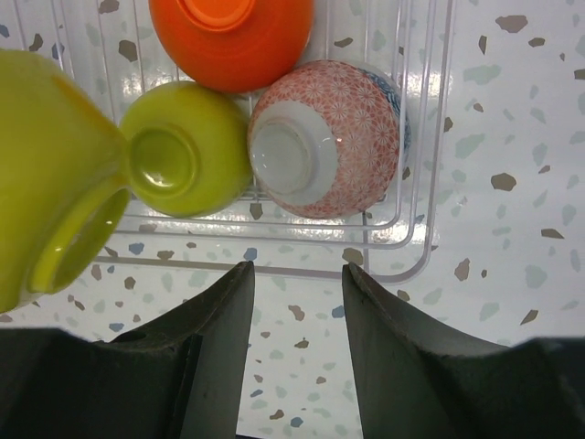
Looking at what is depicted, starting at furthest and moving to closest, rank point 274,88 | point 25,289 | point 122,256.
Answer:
point 122,256 > point 274,88 > point 25,289

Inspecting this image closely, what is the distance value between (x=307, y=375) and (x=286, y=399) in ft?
0.134

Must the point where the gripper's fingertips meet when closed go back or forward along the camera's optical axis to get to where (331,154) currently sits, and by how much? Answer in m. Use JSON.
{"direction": "forward", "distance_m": 0.071}

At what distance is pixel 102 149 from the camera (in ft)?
0.498

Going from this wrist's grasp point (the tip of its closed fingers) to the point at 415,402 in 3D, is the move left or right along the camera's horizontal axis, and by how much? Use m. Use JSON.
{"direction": "right", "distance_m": 0.021}

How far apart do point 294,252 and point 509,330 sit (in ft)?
0.674

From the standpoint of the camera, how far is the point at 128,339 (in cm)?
7.0

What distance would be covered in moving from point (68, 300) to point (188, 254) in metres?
0.167

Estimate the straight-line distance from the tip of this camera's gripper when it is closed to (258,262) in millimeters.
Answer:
200

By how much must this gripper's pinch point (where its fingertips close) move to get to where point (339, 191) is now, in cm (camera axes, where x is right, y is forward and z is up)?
(2.7, 8.4, 4.0)

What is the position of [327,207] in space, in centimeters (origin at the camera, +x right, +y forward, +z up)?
(1.9, 24.4, 1.2)

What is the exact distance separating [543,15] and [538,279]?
20.3 cm

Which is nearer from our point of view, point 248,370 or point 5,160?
point 5,160

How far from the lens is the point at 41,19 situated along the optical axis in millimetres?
316

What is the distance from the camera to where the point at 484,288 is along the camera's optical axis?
31.3 cm

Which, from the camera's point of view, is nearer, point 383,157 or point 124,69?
point 383,157

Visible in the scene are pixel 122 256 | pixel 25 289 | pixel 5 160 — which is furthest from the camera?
pixel 122 256

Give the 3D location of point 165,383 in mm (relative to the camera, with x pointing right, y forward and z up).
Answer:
(-20, 54, -24)

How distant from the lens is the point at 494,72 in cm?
26.6

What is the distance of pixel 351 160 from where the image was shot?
22.2cm

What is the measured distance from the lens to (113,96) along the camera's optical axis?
1.064 ft

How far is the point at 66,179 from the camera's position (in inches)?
5.36

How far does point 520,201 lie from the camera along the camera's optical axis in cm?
28.8

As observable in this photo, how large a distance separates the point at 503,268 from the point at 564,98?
0.139 meters

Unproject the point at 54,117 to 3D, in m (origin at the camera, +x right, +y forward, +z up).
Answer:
(-0.092, 0.133, 0.040)

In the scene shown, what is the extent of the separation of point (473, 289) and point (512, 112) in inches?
5.86

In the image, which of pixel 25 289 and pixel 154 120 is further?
pixel 154 120
